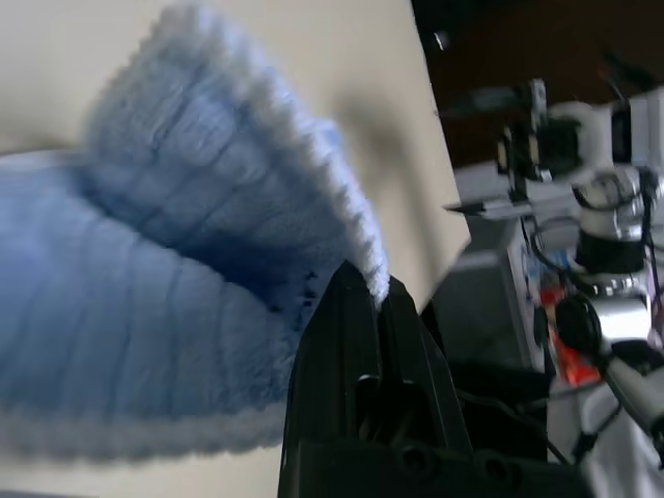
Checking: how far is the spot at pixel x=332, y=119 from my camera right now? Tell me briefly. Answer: About 35.8 centimetres from the camera.
